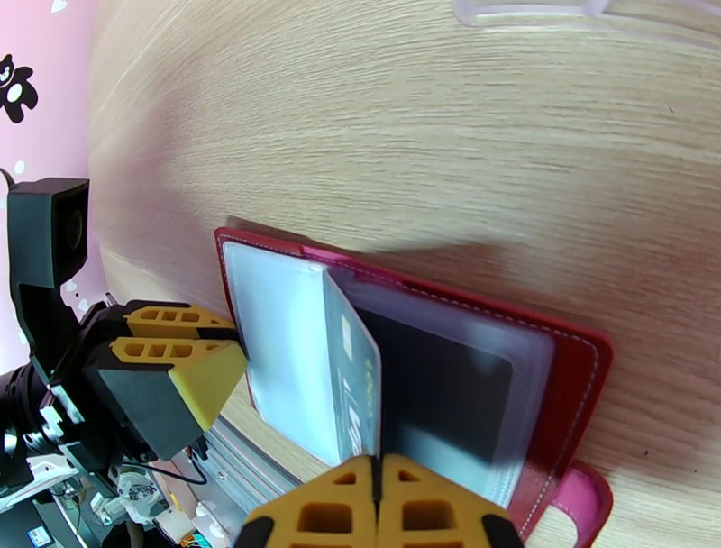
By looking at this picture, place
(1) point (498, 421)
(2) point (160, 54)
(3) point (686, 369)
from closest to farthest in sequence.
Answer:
(3) point (686, 369), (1) point (498, 421), (2) point (160, 54)

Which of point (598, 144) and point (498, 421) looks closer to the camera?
point (598, 144)

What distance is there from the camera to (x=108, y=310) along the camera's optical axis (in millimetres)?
164

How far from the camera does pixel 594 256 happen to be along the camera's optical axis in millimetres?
71

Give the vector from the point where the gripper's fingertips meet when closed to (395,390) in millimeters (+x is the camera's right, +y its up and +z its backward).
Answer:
(4, 16, -21)

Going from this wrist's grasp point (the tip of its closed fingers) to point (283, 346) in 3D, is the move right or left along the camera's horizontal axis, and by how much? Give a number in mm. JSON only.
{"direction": "left", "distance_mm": 39}

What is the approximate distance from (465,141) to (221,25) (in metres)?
0.130

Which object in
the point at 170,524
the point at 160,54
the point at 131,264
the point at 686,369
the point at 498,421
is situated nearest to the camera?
the point at 686,369

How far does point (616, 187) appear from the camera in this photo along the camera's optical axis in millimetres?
63

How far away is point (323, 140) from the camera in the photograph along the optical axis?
11.1 centimetres

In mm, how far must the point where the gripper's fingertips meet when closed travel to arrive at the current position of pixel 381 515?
28

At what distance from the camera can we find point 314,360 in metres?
0.137

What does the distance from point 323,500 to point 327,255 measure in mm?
77

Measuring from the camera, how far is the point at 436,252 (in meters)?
0.098

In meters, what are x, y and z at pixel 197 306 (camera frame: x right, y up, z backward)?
(-0.095, -0.013, -0.187)

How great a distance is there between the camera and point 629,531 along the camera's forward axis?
0.076 meters

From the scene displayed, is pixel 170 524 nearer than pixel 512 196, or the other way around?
pixel 512 196

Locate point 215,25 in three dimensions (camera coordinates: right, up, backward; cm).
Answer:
(-7.3, 11.8, -13.0)

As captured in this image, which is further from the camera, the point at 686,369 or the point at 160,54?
the point at 160,54

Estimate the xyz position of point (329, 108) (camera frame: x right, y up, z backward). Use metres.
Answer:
(-0.014, 0.052, -0.105)

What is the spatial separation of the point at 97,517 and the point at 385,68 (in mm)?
1473

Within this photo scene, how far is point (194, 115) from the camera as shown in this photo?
160mm

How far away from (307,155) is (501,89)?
67 millimetres

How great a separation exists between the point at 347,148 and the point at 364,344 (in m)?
0.056

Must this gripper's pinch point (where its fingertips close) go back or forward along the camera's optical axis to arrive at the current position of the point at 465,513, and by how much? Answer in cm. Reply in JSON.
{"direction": "back", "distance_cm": 2.8}

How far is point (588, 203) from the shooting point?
0.069m

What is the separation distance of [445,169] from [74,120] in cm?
64.3
